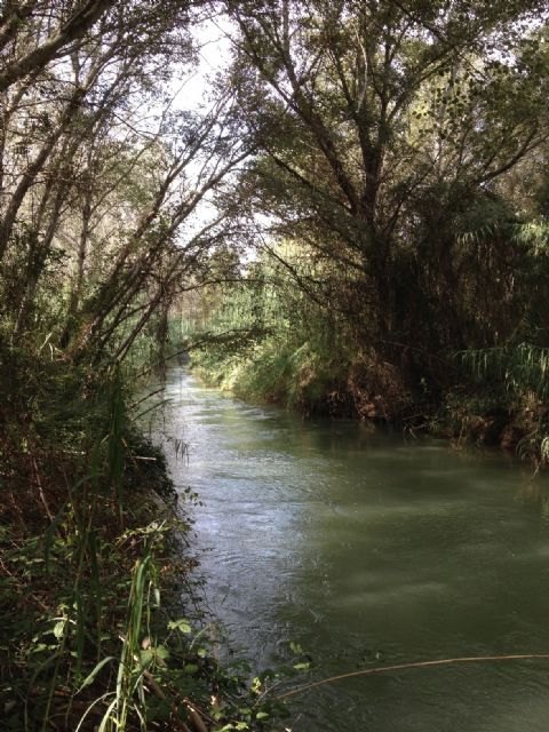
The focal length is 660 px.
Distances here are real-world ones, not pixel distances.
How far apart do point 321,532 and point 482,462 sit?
3412 millimetres

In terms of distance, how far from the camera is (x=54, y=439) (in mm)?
3770

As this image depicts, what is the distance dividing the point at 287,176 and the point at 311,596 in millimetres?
7050

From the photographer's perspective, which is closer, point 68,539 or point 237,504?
point 68,539

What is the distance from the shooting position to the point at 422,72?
1027 centimetres

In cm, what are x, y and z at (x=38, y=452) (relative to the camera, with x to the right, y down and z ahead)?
(-130, 47, 362)

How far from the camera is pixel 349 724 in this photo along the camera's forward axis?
2992mm

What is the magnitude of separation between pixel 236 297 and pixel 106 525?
7.61m

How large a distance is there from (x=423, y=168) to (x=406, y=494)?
17.5ft

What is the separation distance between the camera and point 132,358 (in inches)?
281

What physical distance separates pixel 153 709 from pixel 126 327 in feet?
18.6

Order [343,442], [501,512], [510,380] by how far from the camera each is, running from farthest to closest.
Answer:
[343,442]
[510,380]
[501,512]

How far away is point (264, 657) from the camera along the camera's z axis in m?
3.57

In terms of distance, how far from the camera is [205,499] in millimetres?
6801

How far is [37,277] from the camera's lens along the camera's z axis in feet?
15.6

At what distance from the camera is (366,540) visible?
18.4ft

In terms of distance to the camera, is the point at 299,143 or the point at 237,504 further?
the point at 299,143

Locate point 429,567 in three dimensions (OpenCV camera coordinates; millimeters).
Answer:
(1174, 1529, 4984)

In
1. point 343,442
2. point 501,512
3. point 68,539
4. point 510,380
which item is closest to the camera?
point 68,539

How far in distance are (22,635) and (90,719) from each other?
0.41 metres

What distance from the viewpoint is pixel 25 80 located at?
13.5 feet

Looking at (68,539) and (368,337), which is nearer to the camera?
(68,539)

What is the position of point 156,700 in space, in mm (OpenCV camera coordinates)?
(-376, 1063, 2090)
